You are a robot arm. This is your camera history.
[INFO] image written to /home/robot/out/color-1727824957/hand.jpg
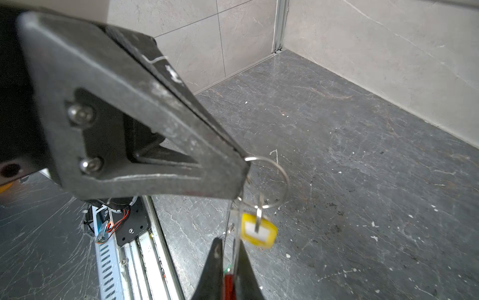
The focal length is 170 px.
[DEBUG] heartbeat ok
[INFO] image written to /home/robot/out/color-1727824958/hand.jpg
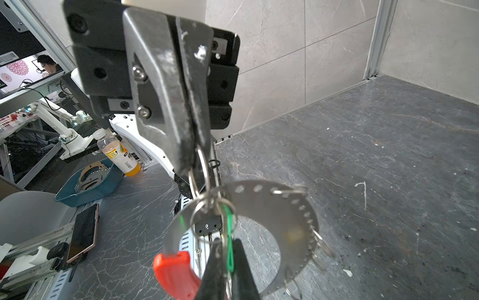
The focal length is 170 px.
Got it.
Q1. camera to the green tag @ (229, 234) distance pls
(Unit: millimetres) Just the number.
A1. 84

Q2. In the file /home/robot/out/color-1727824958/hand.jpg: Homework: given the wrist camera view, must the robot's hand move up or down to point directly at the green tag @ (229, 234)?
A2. up

